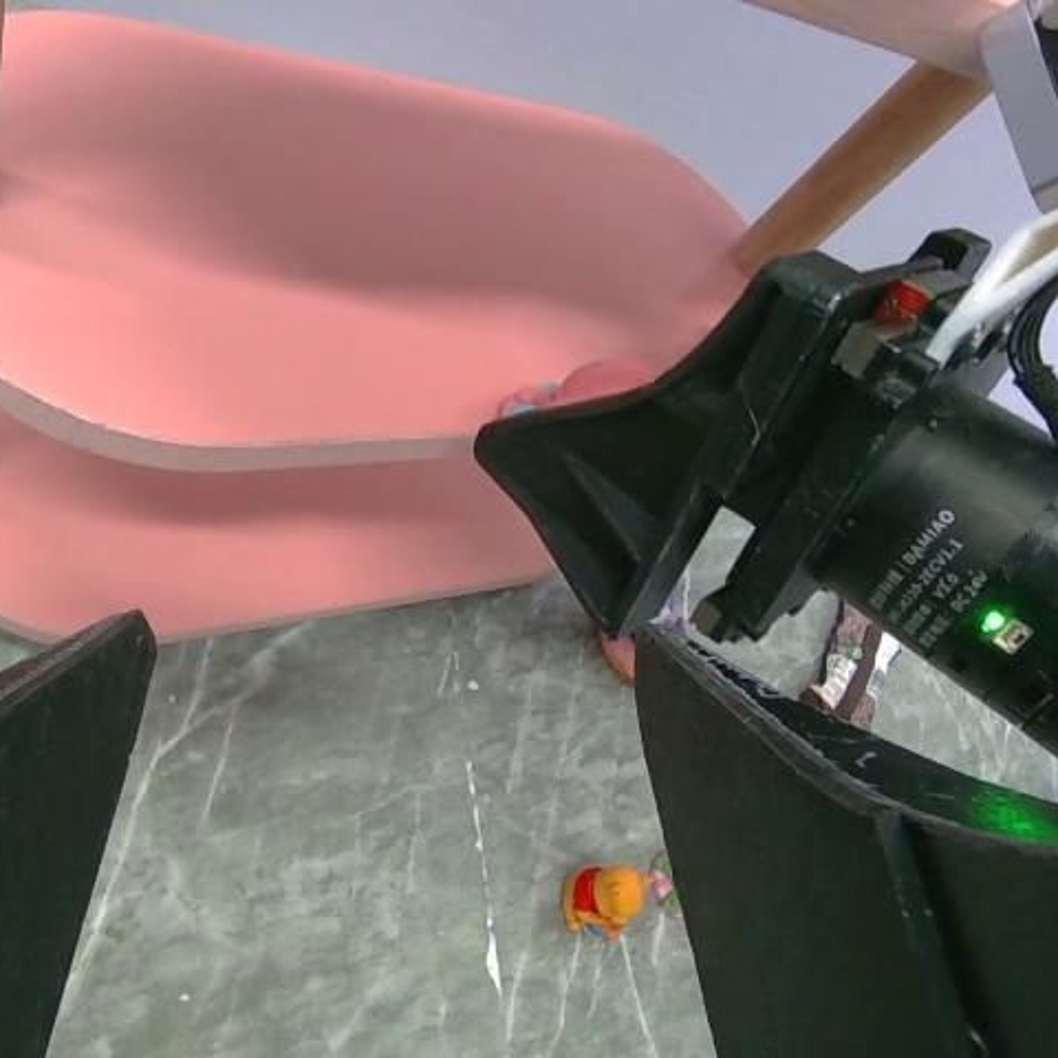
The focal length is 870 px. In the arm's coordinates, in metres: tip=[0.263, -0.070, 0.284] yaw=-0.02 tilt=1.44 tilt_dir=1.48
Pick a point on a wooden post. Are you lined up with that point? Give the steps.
Wooden post: pixel (933, 98)
Where the gripper would land, going straight down: (112, 874)
Gap right in the image ~ 0.212 m
Gap up in the image ~ 0.262 m
Image right, in the arm's axes = (cos(yaw), sin(yaw)) = (cos(-0.02), sin(-0.02)) = (1.000, -0.020)
Image up, in the arm's axes = (-sin(yaw), cos(yaw)) = (0.020, 1.000)
Move = gap right * image right + gap up * image up = 0.212 * (1.000, -0.020) + 0.262 * (0.020, 1.000) = (0.217, 0.258) m
Target = tip + move = (0.263, -0.070) + (0.217, 0.258) = (0.480, 0.188) m
Distance to move = sqrt(0.217**2 + 0.258**2) = 0.337 m
Lined up (within 0.02 m)? 0.337 >= 0.02, so no
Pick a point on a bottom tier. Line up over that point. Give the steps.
Bottom tier: pixel (65, 538)
Where the gripper would land, going straight down: (112, 874)
Gap right in the image ~ -0.051 m
Gap up in the image ~ 0.133 m
Image right, in the arm's axes = (cos(yaw), sin(yaw)) = (cos(-0.02), sin(-0.02)) = (1.000, -0.020)
Image up, in the arm's axes = (-sin(yaw), cos(yaw)) = (0.020, 1.000)
Move = gap right * image right + gap up * image up = -0.051 * (1.000, -0.020) + 0.133 * (0.020, 1.000) = (-0.048, 0.134) m
Target = tip + move = (0.263, -0.070) + (-0.048, 0.134) = (0.215, 0.064) m
Distance to move = sqrt((-0.048)**2 + 0.134**2) = 0.142 m
Lined up already (within 0.02 m)? 0.142 >= 0.02, so no
